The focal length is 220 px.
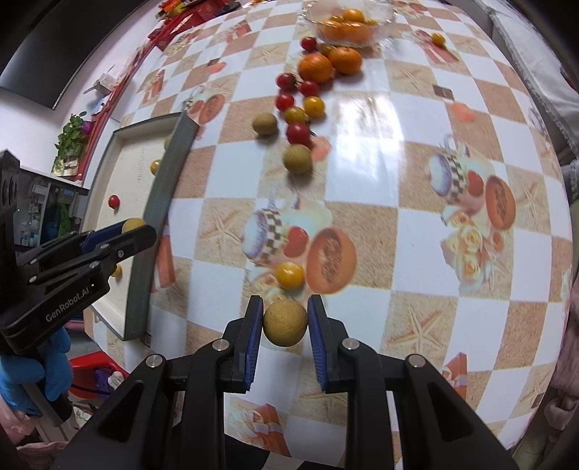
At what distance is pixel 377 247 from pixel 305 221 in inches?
2.50

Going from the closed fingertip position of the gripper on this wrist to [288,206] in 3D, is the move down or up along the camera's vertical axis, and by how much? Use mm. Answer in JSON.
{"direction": "up", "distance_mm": 72}

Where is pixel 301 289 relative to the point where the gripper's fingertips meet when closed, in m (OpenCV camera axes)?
(0.013, -0.001, 0.052)

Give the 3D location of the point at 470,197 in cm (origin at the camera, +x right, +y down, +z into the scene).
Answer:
(16.3, -4.3, 14.1)

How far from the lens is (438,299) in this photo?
144 mm

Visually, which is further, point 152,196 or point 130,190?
point 130,190

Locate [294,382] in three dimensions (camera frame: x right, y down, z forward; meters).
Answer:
(0.009, 0.120, 0.171)

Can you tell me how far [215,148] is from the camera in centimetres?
22.9

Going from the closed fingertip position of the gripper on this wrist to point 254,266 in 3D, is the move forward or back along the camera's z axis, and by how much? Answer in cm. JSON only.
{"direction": "forward", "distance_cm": 6.7}

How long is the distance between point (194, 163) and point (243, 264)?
5.51 inches

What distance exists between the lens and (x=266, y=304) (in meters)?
0.19

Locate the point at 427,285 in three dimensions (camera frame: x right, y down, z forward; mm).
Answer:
(114, 30, 148)

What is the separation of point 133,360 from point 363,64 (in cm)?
49.4

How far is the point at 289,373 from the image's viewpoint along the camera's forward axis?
0.17 m

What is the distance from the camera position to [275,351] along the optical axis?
181 millimetres

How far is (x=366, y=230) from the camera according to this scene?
17.0 cm

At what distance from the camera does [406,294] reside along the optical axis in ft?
0.50

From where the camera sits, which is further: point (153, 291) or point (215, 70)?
point (215, 70)

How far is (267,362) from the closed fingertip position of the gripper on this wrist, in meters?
0.09

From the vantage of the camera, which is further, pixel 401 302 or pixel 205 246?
pixel 205 246

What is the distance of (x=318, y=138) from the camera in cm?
19.1

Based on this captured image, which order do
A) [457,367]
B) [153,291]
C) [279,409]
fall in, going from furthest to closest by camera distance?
[153,291] > [279,409] > [457,367]

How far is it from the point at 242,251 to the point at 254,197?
5.1cm

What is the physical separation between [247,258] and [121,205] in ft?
0.79

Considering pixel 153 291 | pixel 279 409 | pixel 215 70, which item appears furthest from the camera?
pixel 215 70

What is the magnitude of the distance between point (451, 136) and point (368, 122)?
0.09 meters

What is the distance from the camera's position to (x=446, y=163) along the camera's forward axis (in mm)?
150
